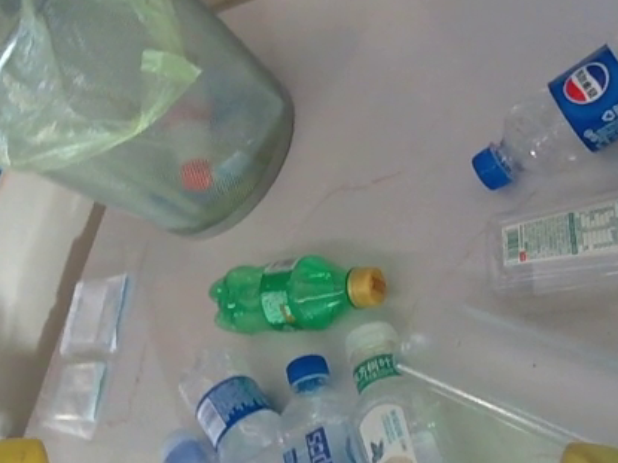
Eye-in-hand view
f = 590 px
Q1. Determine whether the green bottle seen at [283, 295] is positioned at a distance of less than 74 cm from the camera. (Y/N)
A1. Y

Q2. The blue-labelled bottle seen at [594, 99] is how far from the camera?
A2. 36.7 cm

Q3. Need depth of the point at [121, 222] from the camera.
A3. 77.5 cm

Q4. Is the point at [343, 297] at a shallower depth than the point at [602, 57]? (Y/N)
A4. N

